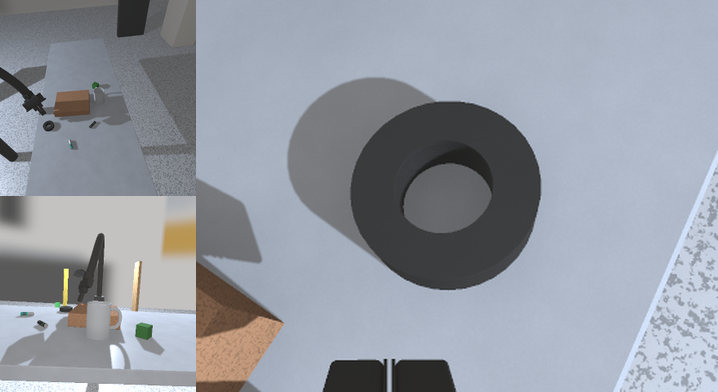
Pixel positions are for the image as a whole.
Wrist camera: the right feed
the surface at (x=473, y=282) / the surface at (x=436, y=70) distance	3.4 inches
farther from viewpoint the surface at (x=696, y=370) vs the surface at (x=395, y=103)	the surface at (x=696, y=370)
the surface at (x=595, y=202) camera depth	7.1 inches
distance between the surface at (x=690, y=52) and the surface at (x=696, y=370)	29.0 inches
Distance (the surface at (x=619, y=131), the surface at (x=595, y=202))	1.1 inches
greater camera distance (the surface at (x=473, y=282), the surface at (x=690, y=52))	the surface at (x=690, y=52)
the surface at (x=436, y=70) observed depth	8.0 inches
